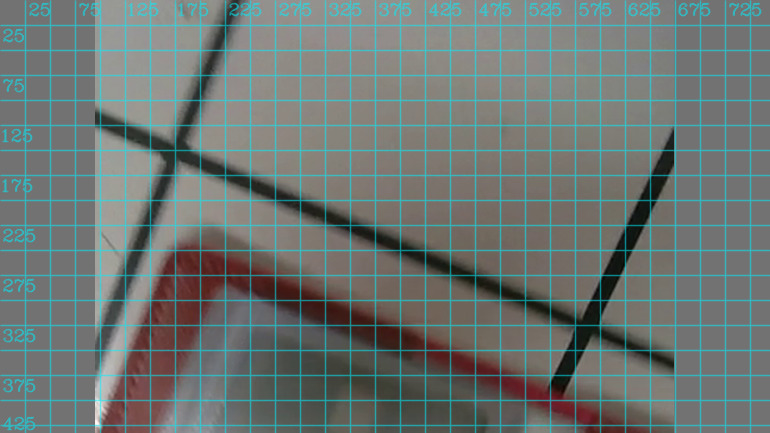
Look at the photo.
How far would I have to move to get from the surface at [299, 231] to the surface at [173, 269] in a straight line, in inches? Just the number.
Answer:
1.2
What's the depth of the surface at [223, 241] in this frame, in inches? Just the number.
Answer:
5.6
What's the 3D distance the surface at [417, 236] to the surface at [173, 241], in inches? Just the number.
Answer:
2.1
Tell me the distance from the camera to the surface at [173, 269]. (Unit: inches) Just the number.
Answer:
5.5
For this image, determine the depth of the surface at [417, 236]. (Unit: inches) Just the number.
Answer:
5.7
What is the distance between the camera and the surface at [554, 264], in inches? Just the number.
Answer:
5.8
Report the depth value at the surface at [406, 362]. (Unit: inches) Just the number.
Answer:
5.6
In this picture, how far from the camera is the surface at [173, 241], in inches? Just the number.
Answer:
5.5
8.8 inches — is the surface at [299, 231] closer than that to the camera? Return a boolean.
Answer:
True
